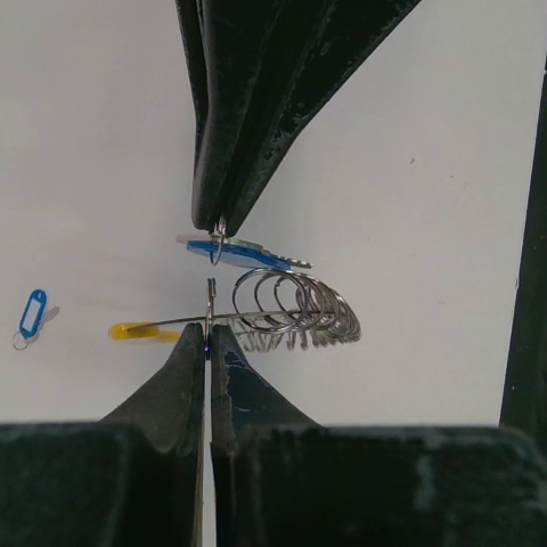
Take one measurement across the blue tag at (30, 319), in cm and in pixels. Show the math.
Actual size ≈ 4.9 cm
Edge pixels: (25, 338), (40, 290)
Size in the image = sqrt((40 - 25)^2 + (338 - 290)^2) = 50 px
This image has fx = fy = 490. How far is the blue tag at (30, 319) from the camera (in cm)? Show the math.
Depth = focal length * actual size / size in the image = 490 * 4.9 / 50 = 48.0 cm
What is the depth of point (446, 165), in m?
0.316
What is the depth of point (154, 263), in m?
0.418
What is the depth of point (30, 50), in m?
0.529
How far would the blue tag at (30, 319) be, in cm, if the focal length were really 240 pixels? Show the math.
Depth = focal length * actual size / size in the image = 240 * 4.9 / 50 = 23.5 cm
